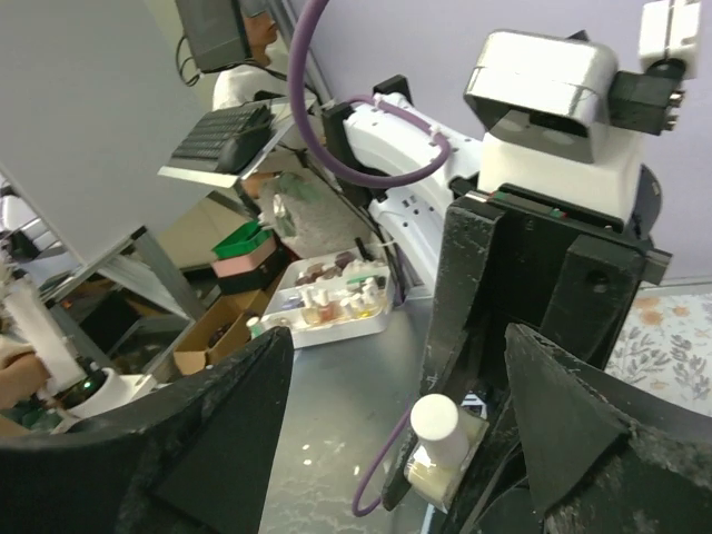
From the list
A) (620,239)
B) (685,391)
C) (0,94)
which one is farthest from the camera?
(0,94)

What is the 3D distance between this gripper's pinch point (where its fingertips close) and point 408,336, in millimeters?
674

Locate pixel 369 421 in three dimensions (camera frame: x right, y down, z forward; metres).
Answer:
(0.022, 0.223, 0.693)

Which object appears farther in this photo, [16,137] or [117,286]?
[117,286]

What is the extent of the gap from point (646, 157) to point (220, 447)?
0.718 meters

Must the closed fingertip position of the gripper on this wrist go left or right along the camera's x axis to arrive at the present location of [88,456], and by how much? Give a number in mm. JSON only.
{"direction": "left", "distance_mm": 42}

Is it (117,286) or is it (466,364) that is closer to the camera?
(466,364)

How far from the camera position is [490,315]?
204 millimetres

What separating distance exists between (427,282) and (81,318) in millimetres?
2460

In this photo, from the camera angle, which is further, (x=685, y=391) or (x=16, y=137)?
(x=16, y=137)

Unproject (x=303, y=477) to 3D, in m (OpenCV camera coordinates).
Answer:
(-0.070, 0.287, 0.659)

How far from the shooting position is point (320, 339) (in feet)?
2.922

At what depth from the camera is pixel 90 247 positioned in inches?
83.98

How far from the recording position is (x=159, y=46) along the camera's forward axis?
7.650 feet

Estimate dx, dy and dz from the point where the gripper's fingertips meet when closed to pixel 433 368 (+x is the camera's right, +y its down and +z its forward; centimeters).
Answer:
(1.8, 2.0, 3.9)

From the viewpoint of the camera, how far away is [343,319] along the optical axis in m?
0.882

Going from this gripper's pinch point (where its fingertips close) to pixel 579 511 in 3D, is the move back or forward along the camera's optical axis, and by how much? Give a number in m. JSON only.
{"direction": "back", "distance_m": 0.067}

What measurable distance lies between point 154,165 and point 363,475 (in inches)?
82.86

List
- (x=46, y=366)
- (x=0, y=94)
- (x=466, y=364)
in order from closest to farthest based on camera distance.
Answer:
1. (x=466, y=364)
2. (x=46, y=366)
3. (x=0, y=94)

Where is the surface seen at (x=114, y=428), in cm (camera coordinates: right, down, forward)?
(-3.5, 2.3, 7.2)

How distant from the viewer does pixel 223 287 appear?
8.535ft

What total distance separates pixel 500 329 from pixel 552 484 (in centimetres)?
11.3

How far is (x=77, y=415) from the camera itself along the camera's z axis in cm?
90.4

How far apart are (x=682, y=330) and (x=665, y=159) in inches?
9.28

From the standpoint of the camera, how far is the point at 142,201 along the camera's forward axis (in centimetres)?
230.3

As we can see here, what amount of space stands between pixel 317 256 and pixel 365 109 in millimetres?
676

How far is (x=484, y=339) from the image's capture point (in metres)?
0.213
